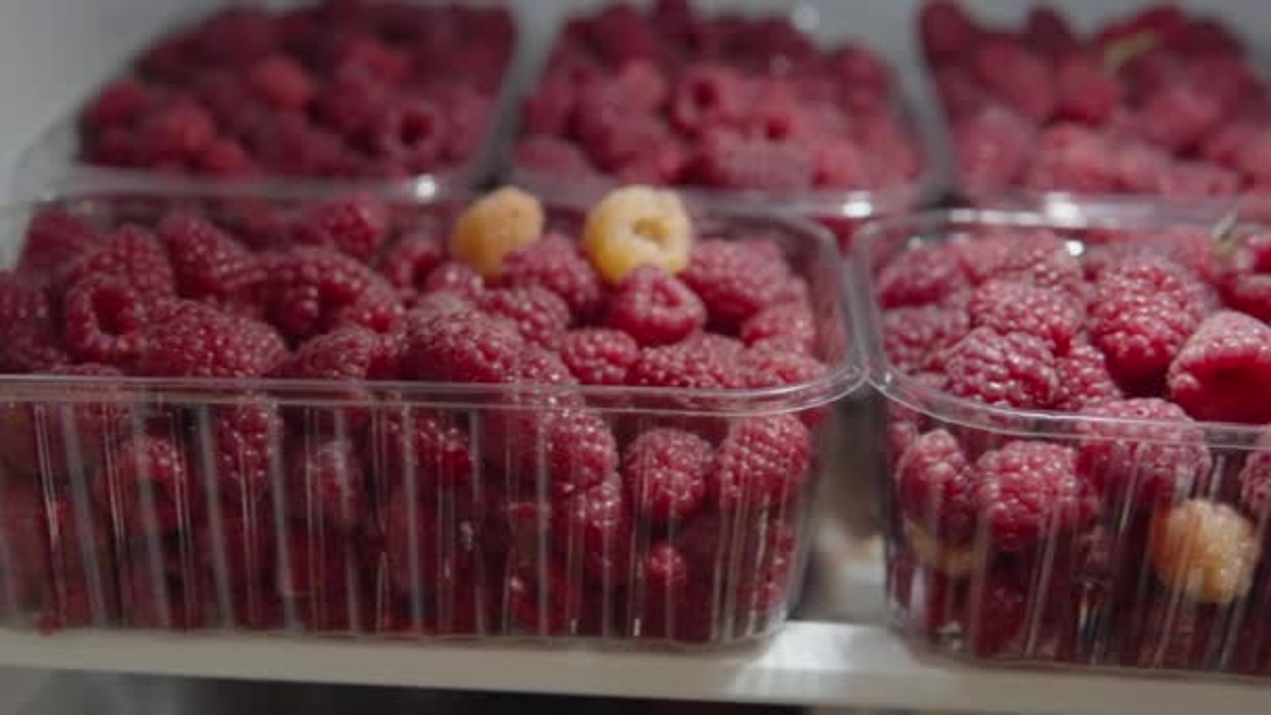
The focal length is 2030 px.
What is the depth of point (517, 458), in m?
0.32
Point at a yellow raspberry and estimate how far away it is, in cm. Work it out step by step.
Position in the image: (638, 233)
Endpoints: (584, 243), (690, 222)
Span in the image = √((690 - 584)² + (243 - 222)²) = 108 px
Physical span ≈ 2.0 cm
Distance from the camera = focal length × physical span / span in the image = 2030 × 2.0 / 108 = 37.6 cm
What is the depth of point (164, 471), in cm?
31.7
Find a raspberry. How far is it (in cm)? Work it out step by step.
Position in the image: (210, 346)
Endpoints: (143, 346), (285, 346)
Span in the image = 285 - 143 = 142 px
Physical span ≈ 2.3 cm
Distance from the camera = focal length × physical span / span in the image = 2030 × 2.3 / 142 = 32.9 cm
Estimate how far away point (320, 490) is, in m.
0.32
